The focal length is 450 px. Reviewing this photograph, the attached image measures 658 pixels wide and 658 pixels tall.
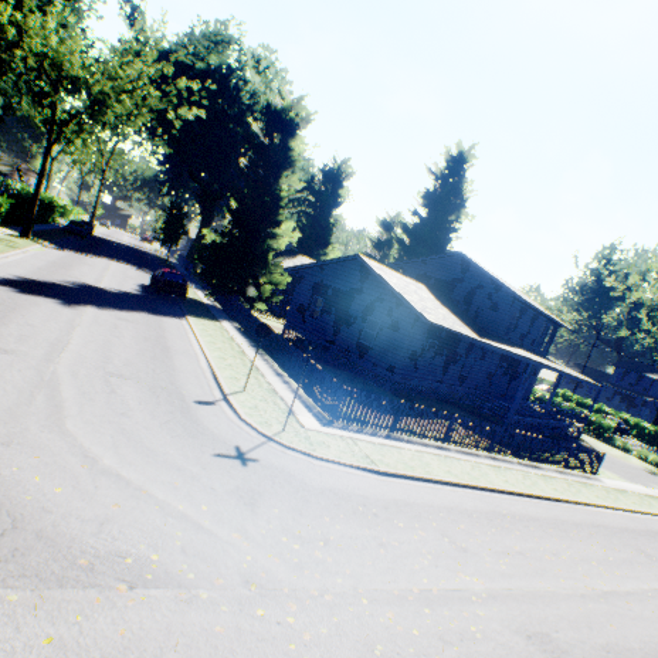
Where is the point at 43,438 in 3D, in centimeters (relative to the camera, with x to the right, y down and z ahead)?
(-492, 193, 808)

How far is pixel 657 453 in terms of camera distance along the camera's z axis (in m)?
44.1

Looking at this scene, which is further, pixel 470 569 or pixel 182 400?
pixel 182 400

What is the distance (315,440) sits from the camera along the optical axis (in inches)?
490

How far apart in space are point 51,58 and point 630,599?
41188 millimetres

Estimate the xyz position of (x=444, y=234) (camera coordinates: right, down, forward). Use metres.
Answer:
(13.94, -11.11, 54.19)

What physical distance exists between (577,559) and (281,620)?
339 inches

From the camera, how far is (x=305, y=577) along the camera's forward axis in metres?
6.53

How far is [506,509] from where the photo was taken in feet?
40.6

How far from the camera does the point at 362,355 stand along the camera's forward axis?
26.2 metres

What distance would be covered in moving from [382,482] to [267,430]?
3299 mm

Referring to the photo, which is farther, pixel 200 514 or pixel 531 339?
pixel 531 339

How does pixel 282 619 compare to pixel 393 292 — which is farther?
pixel 393 292

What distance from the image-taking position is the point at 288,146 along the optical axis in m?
31.9

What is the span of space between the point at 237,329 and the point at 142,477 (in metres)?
19.6

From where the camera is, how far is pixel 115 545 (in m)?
6.00

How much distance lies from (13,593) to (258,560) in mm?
2960

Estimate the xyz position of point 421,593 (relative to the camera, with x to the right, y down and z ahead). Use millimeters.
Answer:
(1529, 4329, 7048)

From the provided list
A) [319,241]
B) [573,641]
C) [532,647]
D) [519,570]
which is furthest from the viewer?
[319,241]

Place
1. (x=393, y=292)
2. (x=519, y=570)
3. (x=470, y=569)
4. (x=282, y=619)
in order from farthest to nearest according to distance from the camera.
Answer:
(x=393, y=292), (x=519, y=570), (x=470, y=569), (x=282, y=619)

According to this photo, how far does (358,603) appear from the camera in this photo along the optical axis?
20.7ft

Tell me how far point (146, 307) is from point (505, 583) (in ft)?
71.5

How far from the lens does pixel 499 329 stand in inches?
1221
